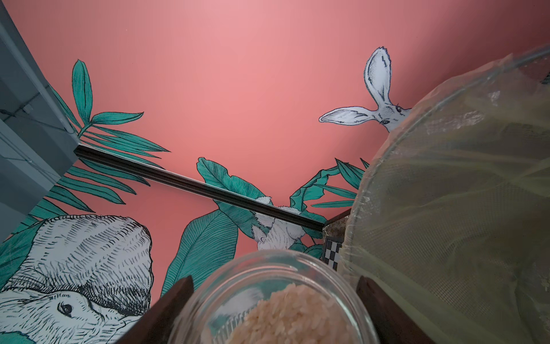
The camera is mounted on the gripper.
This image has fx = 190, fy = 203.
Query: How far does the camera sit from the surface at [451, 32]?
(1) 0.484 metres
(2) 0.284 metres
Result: 2
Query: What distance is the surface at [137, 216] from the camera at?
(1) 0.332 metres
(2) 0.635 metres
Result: 2
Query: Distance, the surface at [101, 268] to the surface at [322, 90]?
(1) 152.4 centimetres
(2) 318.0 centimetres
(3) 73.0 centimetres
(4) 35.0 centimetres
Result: 3
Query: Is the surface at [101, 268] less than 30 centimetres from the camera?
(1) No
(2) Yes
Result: 1
